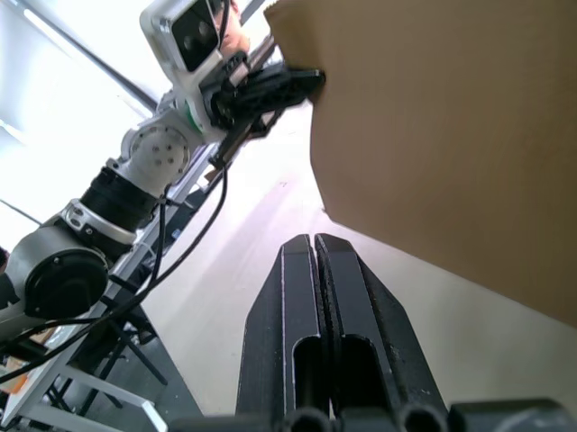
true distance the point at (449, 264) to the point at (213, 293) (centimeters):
28
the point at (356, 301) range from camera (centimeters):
7
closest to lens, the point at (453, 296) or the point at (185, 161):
point at (453, 296)
